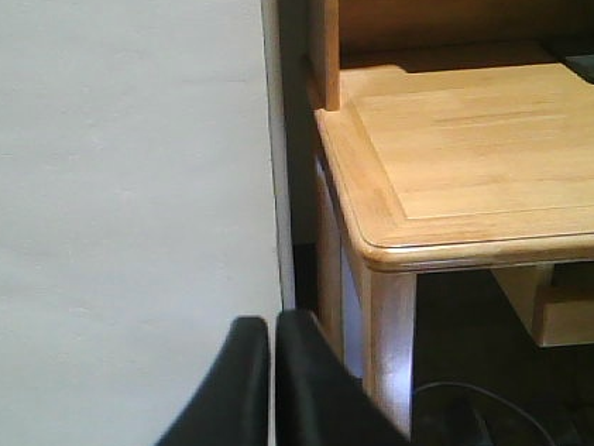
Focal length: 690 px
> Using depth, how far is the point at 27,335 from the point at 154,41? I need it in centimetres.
approx. 42.7 centimetres
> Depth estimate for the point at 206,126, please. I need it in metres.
approx. 0.781 metres
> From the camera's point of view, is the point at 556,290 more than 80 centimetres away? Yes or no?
no
